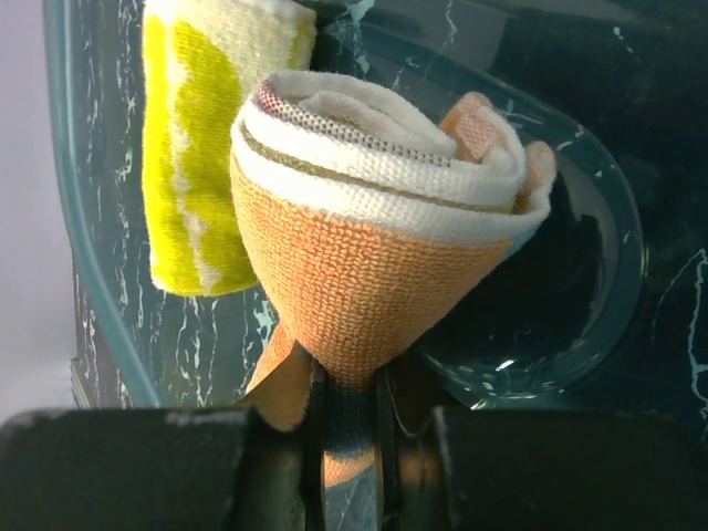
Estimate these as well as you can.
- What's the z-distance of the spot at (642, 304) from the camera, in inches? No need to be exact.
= 4
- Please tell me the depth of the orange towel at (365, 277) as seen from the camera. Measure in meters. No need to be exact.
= 0.09
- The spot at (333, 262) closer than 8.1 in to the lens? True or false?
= True.
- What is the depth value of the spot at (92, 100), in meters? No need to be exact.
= 0.45
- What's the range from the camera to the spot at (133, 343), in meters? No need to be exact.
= 0.47
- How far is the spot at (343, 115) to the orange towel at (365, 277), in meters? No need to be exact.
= 0.04
